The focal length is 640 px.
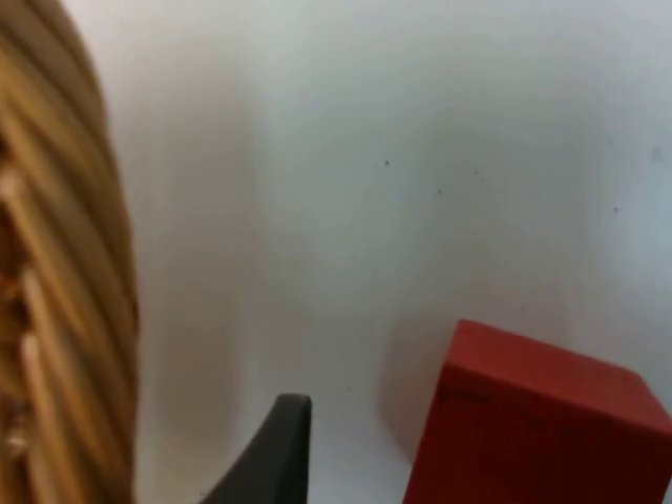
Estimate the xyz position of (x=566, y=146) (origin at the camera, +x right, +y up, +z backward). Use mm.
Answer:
(56, 30, -156)

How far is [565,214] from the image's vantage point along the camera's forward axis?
0.157 meters

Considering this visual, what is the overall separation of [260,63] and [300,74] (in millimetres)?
12

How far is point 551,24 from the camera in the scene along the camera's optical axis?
15.4cm

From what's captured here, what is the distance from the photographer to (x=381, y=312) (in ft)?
0.576

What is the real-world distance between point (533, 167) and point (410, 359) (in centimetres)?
5.9

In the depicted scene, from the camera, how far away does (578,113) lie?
0.154 metres

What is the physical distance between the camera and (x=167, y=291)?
0.192m

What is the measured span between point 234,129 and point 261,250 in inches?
1.37

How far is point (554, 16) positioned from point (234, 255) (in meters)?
0.104

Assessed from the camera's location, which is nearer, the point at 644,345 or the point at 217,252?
the point at 644,345

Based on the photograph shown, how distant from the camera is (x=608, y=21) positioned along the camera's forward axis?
15.1 centimetres

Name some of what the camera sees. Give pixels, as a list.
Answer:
- cube (524, 421)

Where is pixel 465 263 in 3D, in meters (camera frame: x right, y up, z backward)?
(0.034, 0.002, -0.165)

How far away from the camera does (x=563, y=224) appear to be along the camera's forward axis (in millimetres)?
158

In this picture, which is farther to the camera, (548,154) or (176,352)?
(176,352)

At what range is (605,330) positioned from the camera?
0.516ft

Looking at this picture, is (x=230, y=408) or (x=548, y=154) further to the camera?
(x=230, y=408)
